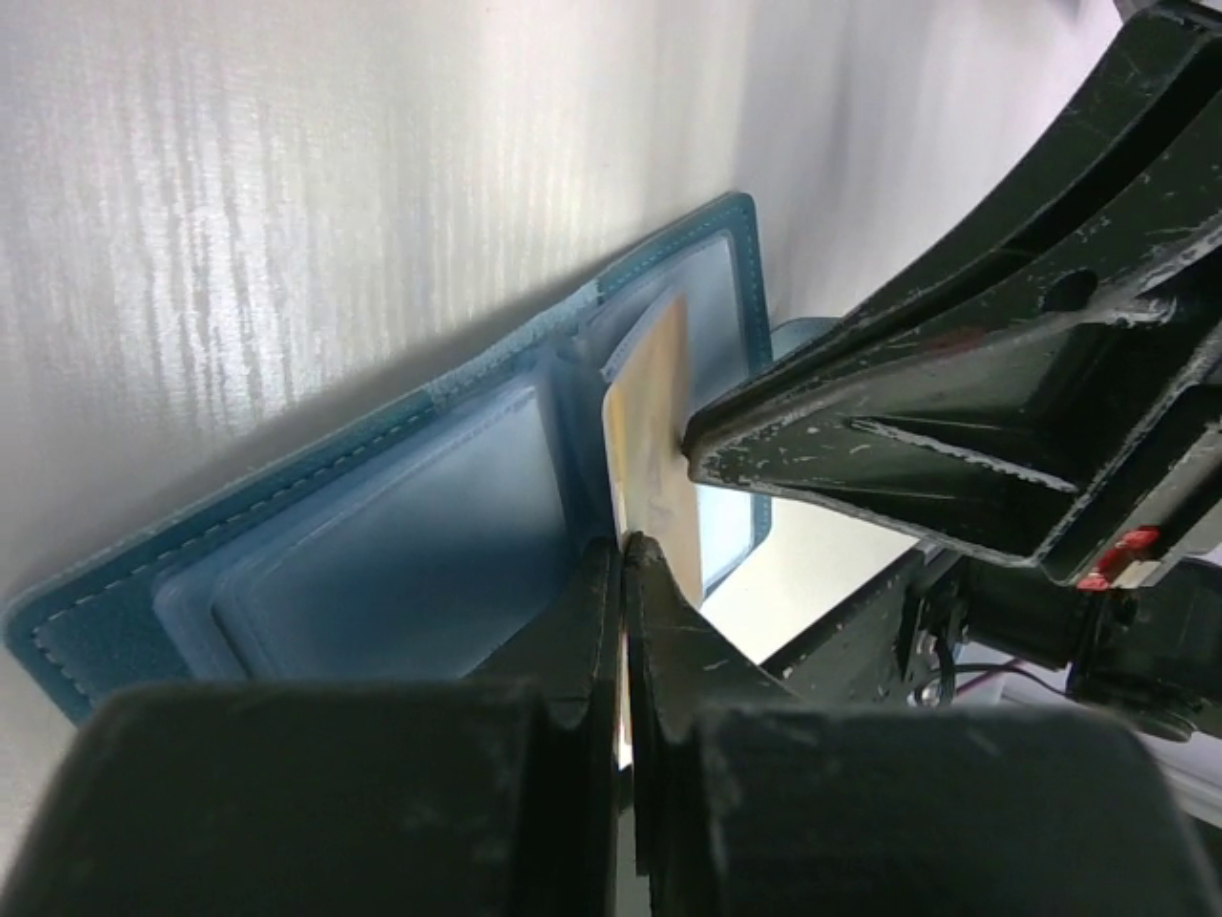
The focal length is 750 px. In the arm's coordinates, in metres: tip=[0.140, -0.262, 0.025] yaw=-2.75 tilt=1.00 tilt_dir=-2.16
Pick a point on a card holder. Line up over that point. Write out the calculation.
Card holder: at (388, 554)
Going straight down, the gripper lands at: (569, 533)
Error right in the picture ≈ -0.046 m
Error up in the picture ≈ 0.017 m (measured in the arm's xy plane; from this camera angle, the point appears below the landing spot)
Picture right, in the arm's axes = (cos(yaw), sin(yaw)) = (cos(-2.75), sin(-2.75)) = (-0.924, -0.382)
Picture up, in the arm's axes = (-sin(yaw), cos(yaw)) = (0.382, -0.924)
Move = error right * picture right + error up * picture up = -0.046 * (-0.924, -0.382) + 0.017 * (0.382, -0.924) = (0.049, 0.002) m
New position = tip + move = (0.140, -0.262) + (0.049, 0.002) = (0.189, -0.260) m
Distance to move = sqrt(0.049^2 + 0.002^2) = 0.049 m
Already lined up (within 0.02 m)? 0.049 >= 0.02, so no
